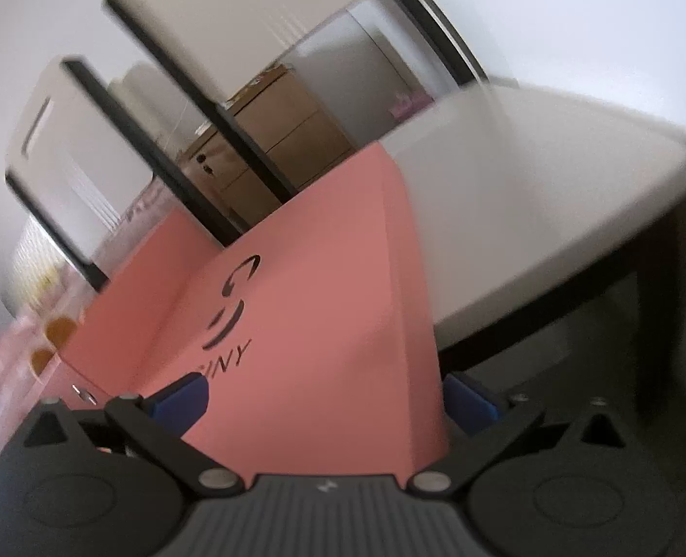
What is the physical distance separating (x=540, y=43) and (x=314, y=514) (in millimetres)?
345

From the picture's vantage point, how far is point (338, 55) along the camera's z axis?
45.92 inches

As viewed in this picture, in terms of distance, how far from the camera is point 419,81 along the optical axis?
97.0 centimetres

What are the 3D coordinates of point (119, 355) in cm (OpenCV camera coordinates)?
(-23.8, 8.1, 32.7)

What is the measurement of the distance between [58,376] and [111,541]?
0.37 meters

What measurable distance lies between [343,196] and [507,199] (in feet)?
0.40

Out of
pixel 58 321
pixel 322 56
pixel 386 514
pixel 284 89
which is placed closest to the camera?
pixel 386 514

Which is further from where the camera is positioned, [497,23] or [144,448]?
[497,23]

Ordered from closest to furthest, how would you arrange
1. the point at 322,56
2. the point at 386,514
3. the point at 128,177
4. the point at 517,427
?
the point at 386,514 < the point at 517,427 < the point at 128,177 < the point at 322,56

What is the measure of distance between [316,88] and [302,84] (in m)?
0.41

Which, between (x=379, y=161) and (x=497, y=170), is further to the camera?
(x=379, y=161)

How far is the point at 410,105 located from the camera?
3.351 ft

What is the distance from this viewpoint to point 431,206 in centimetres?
26.3

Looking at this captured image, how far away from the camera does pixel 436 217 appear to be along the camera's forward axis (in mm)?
245

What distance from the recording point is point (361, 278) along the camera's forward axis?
0.575ft

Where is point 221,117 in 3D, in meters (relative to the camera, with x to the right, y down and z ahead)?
(-0.172, -0.234, 0.465)

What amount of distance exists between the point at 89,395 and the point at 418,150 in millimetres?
438

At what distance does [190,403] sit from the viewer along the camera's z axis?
0.364 feet

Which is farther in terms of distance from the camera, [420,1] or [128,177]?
[128,177]

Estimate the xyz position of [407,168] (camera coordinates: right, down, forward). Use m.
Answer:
(0.065, -0.110, 0.346)

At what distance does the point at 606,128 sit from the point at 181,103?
1443 millimetres

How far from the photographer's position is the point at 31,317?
918mm

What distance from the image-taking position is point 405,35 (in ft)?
2.28
